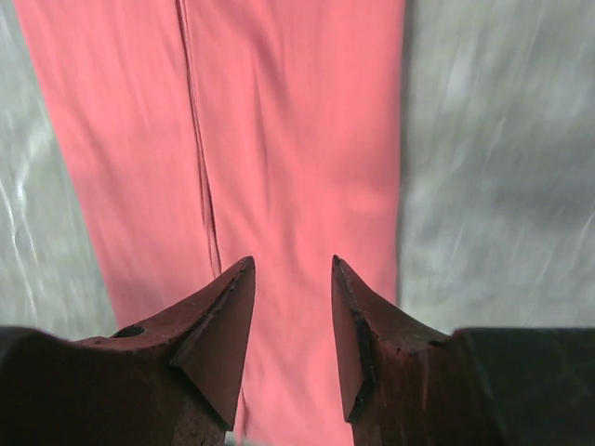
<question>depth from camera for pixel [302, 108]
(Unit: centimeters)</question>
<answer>around 18.9 centimeters</answer>
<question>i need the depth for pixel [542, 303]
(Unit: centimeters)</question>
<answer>around 17.8 centimeters</answer>
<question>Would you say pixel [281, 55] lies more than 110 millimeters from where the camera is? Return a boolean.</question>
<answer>true</answer>
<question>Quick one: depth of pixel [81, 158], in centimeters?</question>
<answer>around 27.6 centimeters</answer>
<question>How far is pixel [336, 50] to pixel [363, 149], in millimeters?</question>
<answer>around 48 millimeters</answer>
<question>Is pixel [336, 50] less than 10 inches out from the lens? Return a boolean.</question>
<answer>true</answer>
